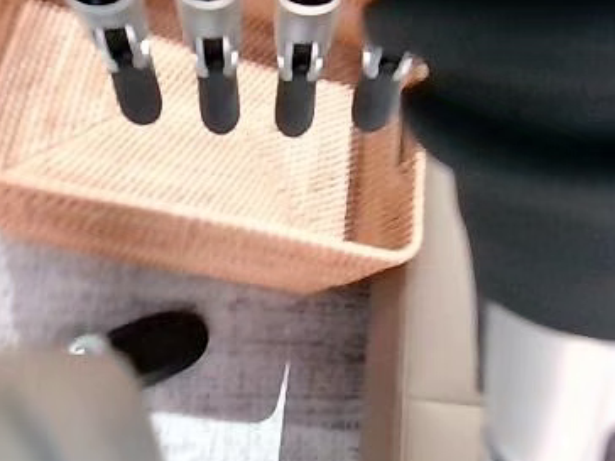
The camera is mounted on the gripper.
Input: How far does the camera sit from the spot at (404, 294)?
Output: The camera is 48.0 centimetres from the spot at (404, 294).
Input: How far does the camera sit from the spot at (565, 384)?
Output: The camera is 7.1 centimetres from the spot at (565, 384).
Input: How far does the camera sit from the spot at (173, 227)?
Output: The camera is 42.9 centimetres from the spot at (173, 227).
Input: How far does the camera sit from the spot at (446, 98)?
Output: The camera is 6.8 centimetres from the spot at (446, 98).
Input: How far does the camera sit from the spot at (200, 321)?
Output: The camera is 60.6 centimetres from the spot at (200, 321).
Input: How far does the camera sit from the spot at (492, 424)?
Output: The camera is 8.8 centimetres from the spot at (492, 424).
